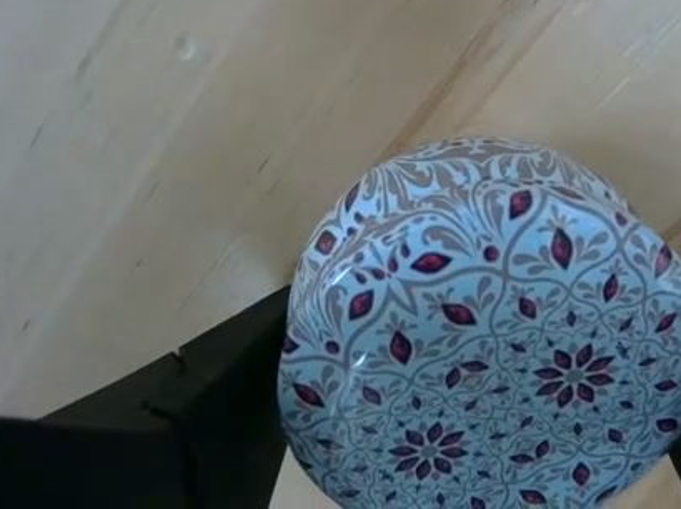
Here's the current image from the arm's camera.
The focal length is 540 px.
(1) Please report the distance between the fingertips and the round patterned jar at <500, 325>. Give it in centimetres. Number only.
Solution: 4
